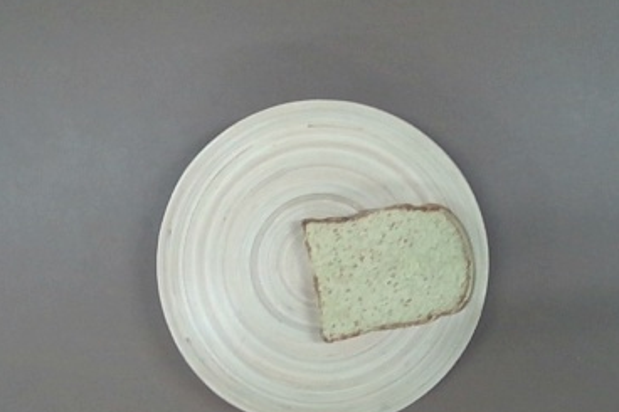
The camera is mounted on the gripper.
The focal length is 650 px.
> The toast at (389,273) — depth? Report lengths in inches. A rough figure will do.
23 in
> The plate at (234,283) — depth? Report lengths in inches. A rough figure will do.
24 in
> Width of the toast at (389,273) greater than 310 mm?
No
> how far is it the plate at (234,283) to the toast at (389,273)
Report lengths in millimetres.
145 mm
